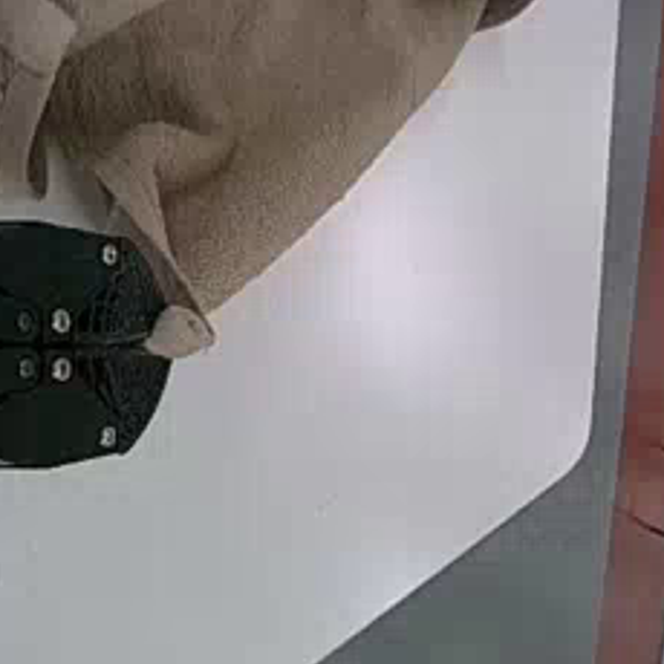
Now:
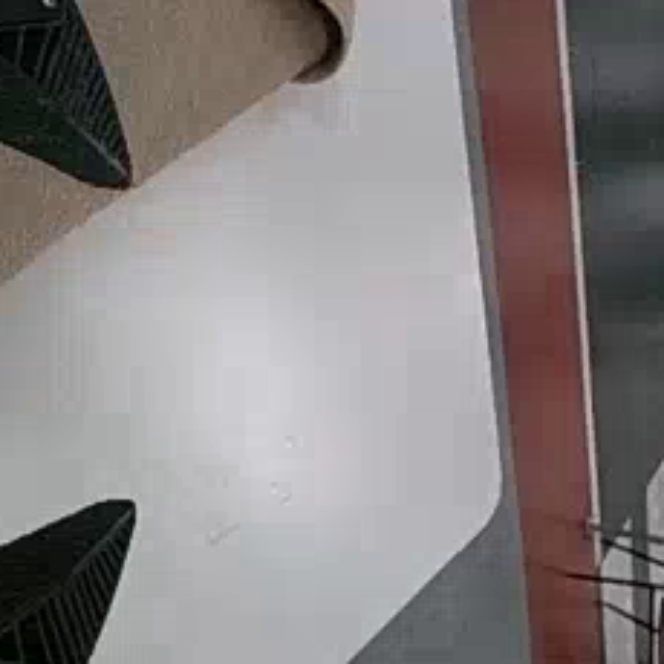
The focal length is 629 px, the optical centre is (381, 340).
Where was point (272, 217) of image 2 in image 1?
[395, 230]
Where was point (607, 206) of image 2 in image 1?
out of view
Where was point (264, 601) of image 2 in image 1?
[357, 541]
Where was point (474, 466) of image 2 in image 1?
[564, 422]
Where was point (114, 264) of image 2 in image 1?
[252, 299]
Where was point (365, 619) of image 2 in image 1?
[440, 549]
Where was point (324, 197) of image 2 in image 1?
[449, 200]
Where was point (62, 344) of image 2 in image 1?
[210, 371]
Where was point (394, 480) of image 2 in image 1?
[482, 442]
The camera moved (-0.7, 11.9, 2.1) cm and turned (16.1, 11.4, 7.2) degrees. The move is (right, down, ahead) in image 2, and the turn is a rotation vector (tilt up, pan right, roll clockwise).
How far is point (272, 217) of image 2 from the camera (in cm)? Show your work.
Same point in image 1: (395, 230)
Lens distortion: small
Corrected for the turn = (395, 230) rotated by (-16.1, -11.4, -7.2) degrees = (266, 415)
Parallax in y = 415 - 217 = 198 px
Pixels from centre = 415 - 340 = 75 px
Depth = (focal length * move down - pixels from centre * move ahead) / parallax = (629 * 11.9 - 75 * 2.1) / 198 = (7485.1 - 157.5) / 198 = 7327.6 / 198 = 37.0 cm
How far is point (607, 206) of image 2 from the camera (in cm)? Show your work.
Same point in image 1: out of view, so can't triangulate
Estimated depth: about 339.9 cm
